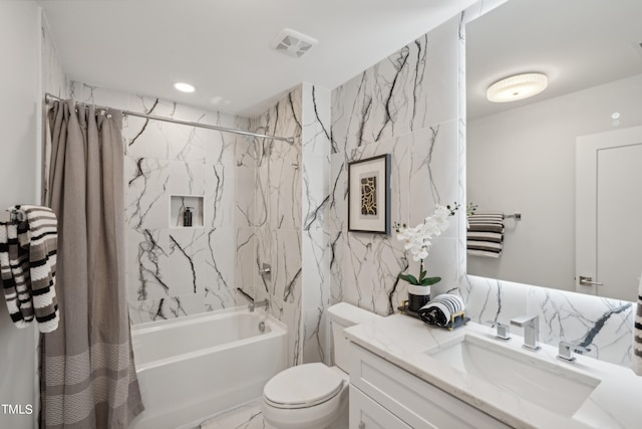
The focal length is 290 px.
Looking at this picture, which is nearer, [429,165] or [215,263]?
[429,165]

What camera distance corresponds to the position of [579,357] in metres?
1.07

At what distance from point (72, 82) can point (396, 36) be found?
2429 mm

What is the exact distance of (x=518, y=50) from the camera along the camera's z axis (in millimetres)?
1294

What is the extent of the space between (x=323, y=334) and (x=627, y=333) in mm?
1781

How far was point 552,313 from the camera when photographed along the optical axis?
1182 mm

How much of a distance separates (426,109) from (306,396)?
1723mm

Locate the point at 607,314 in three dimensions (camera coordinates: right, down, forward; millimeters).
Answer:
(1050, 368, 1054)

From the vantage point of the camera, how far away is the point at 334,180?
91.3 inches

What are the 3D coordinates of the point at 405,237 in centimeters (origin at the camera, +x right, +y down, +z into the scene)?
(45, 12, 152)

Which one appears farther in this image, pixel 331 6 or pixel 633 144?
pixel 331 6

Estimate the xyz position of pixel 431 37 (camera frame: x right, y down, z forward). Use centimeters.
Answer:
(62, -99, 161)

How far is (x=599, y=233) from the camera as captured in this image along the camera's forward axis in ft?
3.57

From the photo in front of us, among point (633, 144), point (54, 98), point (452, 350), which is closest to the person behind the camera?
point (633, 144)

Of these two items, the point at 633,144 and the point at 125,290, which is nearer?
the point at 633,144

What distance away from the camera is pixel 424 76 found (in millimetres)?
1646

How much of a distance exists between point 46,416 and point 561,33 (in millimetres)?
3006

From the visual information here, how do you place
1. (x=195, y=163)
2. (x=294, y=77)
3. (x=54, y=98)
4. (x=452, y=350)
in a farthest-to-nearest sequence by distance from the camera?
(x=195, y=163) → (x=294, y=77) → (x=54, y=98) → (x=452, y=350)

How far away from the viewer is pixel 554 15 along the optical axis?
1.17 meters

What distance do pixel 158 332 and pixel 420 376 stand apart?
2.34m

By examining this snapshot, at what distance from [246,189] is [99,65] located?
1479 mm

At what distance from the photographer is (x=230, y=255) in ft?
9.57

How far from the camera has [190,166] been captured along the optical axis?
8.85 ft
